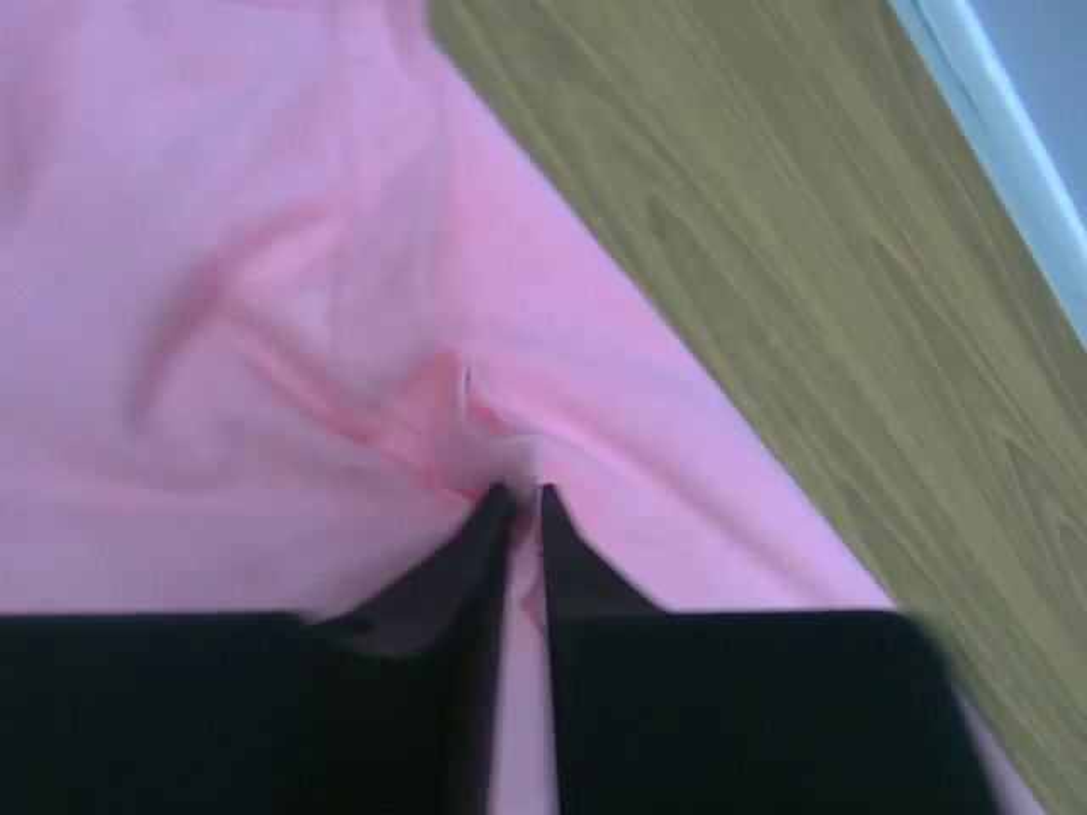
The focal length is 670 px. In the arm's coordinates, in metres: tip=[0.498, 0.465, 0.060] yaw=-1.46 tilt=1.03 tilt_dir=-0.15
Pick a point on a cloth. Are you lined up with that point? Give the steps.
Cloth: pixel (308, 309)
Spot straight below the gripper: (482, 496)
Error right in the picture: about -0.044 m
Error up in the picture: about 0.044 m
Picture right, in the arm's axes = (cos(yaw), sin(yaw)) = (cos(-1.46), sin(-1.46)) = (0.111, -0.994)
Picture up, in the arm's axes = (-sin(yaw), cos(yaw)) = (0.994, 0.111)
Move = error right * picture right + error up * picture up = -0.044 * (0.111, -0.994) + 0.044 * (0.994, 0.111) = (0.039, 0.049) m
Target = tip + move = (0.498, 0.465) + (0.039, 0.049) = (0.537, 0.514) m
Length of the move = sqrt(0.039^2 + 0.049^2) = 0.063 m
Lined up (within 0.02 m)? 0.063 >= 0.02, so no
